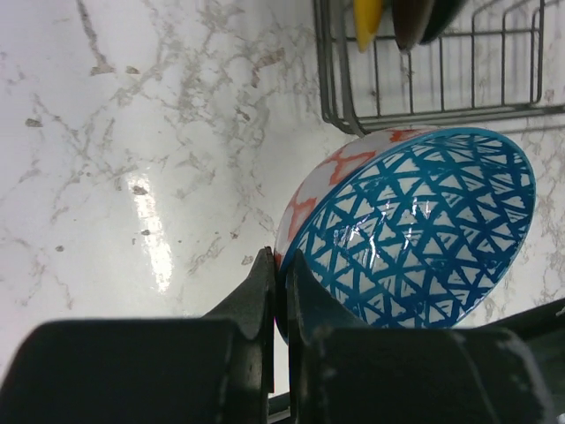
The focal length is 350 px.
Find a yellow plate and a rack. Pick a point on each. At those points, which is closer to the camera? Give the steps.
Yellow plate: pixel (365, 34), depth ≈ 20.1 cm
Rack: pixel (481, 74), depth ≈ 32.1 cm
Comparison: 20.1 < 32.1
Closer to the camera: yellow plate
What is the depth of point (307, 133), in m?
0.294
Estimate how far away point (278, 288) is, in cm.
9.8
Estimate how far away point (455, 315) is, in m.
0.173
